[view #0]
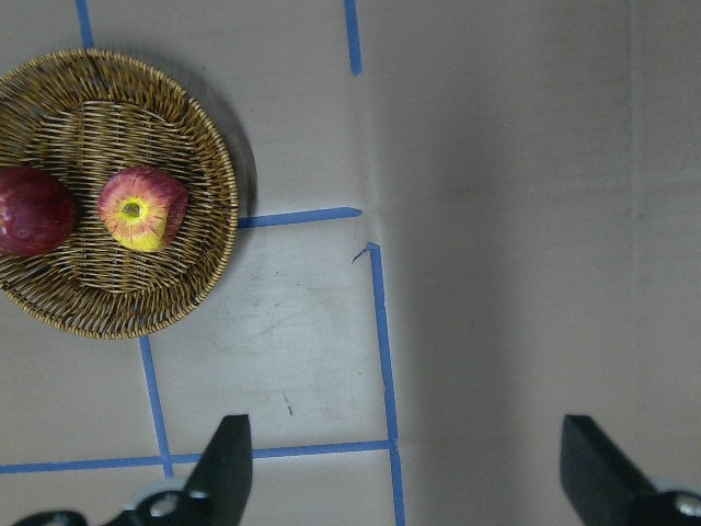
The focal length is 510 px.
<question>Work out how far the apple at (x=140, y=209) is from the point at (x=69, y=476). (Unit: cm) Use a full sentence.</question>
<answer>The distance separating the apple at (x=140, y=209) and the point at (x=69, y=476) is roughly 33.2cm.</answer>
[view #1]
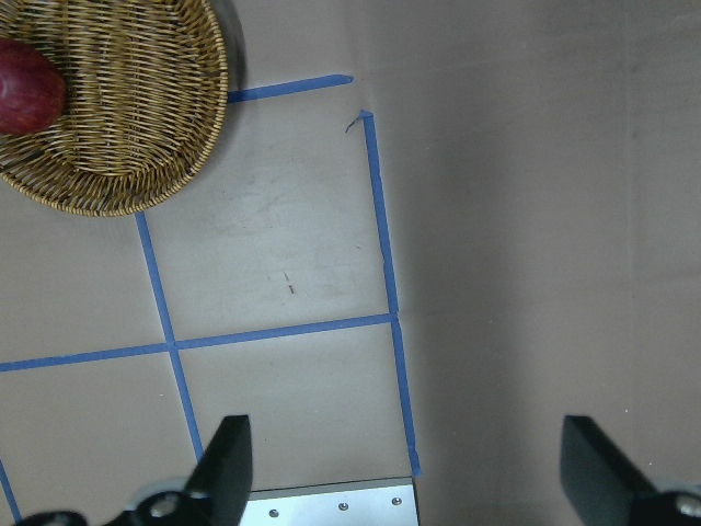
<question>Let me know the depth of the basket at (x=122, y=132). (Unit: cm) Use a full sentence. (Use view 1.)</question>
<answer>The camera depth at the basket at (x=122, y=132) is 48.4cm.</answer>
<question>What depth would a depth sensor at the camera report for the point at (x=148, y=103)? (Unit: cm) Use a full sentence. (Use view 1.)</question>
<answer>The image puts the point at (x=148, y=103) at a depth of 47.6cm.</answer>
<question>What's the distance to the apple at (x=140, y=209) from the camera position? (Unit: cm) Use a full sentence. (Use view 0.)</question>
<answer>The apple at (x=140, y=209) has a depth from the camera of 41.8cm.</answer>
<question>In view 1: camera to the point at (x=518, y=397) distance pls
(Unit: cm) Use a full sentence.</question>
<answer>Seen from the camera, the point at (x=518, y=397) lies at a depth of 55.5cm.</answer>
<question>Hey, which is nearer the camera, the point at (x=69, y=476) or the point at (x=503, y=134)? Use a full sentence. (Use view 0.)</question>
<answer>Between the point at (x=69, y=476) and the point at (x=503, y=134), the lens is nearest to the point at (x=503, y=134).</answer>
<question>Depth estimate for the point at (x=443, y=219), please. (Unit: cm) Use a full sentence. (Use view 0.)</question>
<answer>From the lens, the point at (x=443, y=219) is about 47.4cm away.</answer>
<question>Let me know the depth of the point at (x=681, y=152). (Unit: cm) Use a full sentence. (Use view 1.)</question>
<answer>The distance between the lens and the point at (x=681, y=152) is 48.1cm.</answer>
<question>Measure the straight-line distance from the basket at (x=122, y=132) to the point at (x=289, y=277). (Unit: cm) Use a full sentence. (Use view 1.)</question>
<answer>In the real scene, the basket at (x=122, y=132) and the point at (x=289, y=277) are separated by 21.1cm, point to point.</answer>
